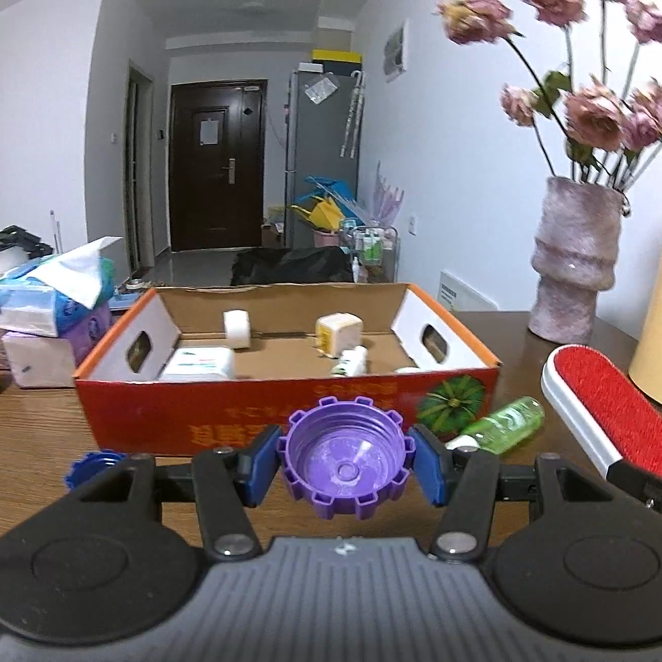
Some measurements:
If the green spray bottle at (x=507, y=425) is ranked as more distant from the camera than the purple ribbed cap at (x=347, y=461), is that ranking correct or wrong?
[1] wrong
[2] correct
2

Suppose the lens is sharp at the distance of the green spray bottle at (x=507, y=425). Is the purple ribbed cap at (x=347, y=461) blurry from being in front of the focus or behind the focus?
[1] behind the focus
[2] in front of the focus
2

If you rotated the image a full 360 degrees, which side of the purple ribbed cap at (x=347, y=461) would the green spray bottle at (x=507, y=425) be on, left or right?
[1] left
[2] right
2

Is the green spray bottle at (x=507, y=425) the wrong answer to 'which is more to the left in this image, the green spray bottle at (x=507, y=425) or the purple ribbed cap at (x=347, y=461)?'
[1] yes
[2] no
1

